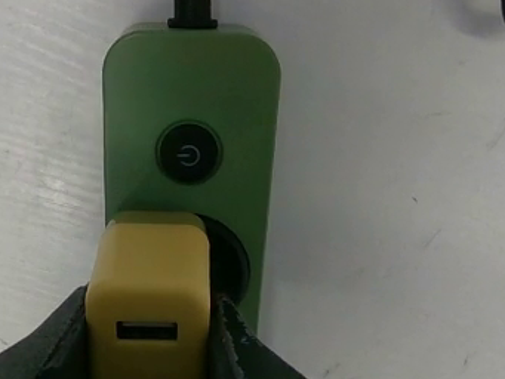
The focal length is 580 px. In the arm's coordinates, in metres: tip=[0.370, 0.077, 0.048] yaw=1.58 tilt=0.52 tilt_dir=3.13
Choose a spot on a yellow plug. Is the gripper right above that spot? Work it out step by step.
Yellow plug: pixel (148, 289)
Going straight down, the gripper lands at: (155, 303)
Error right in the image: about -0.001 m
Error up in the image: about 0.015 m
Image right, in the arm's axes = (cos(yaw), sin(yaw)) = (cos(1.58), sin(1.58)) = (-0.009, 1.000)
Image up, in the arm's axes = (-sin(yaw), cos(yaw)) = (-1.000, -0.009)
Move = error right * image right + error up * image up = -0.001 * (-0.009, 1.000) + 0.015 * (-1.000, -0.009) = (-0.015, -0.001) m
Target = tip + move = (0.370, 0.077) + (-0.015, -0.001) = (0.355, 0.076) m
Distance to move = sqrt((-0.015)^2 + (-0.001)^2) = 0.015 m
Lined up (within 0.02 m)? 0.015 < 0.02, so yes
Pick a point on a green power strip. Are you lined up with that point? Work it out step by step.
Green power strip: pixel (191, 96)
Going straight down, the gripper lands at: (155, 303)
Error right in the image: about 0.008 m
Error up in the image: about 0.050 m
Image right, in the arm's axes = (cos(yaw), sin(yaw)) = (cos(1.58), sin(1.58)) = (-0.009, 1.000)
Image up, in the arm's axes = (-sin(yaw), cos(yaw)) = (-1.000, -0.009)
Move = error right * image right + error up * image up = 0.008 * (-0.009, 1.000) + 0.050 * (-1.000, -0.009) = (-0.050, 0.008) m
Target = tip + move = (0.370, 0.077) + (-0.050, 0.008) = (0.320, 0.085) m
Distance to move = sqrt((-0.050)^2 + 0.008^2) = 0.051 m
Lined up (within 0.02 m)? 0.051 >= 0.02, so no
